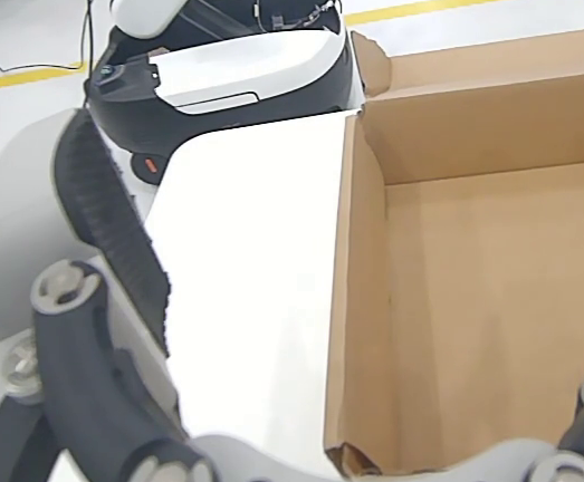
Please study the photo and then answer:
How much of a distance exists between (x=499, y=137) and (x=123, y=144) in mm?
1184

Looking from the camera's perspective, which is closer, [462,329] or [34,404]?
[34,404]

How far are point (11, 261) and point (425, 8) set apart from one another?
2.044 meters

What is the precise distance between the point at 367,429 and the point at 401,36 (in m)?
1.775

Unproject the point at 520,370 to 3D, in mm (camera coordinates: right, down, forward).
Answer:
(117, 67, 275)

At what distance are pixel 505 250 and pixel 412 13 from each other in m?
1.781

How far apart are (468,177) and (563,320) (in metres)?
0.125

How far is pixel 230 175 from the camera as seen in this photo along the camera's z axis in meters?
0.455

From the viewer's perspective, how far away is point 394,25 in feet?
6.033

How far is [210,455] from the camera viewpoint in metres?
0.071

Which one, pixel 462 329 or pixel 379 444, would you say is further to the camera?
pixel 462 329

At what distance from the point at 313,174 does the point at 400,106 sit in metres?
0.104

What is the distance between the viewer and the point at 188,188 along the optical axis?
1.503ft

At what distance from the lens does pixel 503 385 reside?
273 mm

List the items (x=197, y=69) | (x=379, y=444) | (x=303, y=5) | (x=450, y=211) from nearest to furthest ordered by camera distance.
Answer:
(x=379, y=444) < (x=450, y=211) < (x=197, y=69) < (x=303, y=5)

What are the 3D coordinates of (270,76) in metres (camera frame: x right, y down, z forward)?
(-0.054, -0.389, 1.245)

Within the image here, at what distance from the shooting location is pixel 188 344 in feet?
1.211

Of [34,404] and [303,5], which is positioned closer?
[34,404]

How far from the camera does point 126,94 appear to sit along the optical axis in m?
1.318

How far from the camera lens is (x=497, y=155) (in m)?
0.357

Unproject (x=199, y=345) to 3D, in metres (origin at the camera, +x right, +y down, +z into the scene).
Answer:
(-0.058, 0.065, 0.365)

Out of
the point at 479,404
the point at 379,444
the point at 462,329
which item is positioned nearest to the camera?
the point at 379,444

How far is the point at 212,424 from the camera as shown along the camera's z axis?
1.075 feet
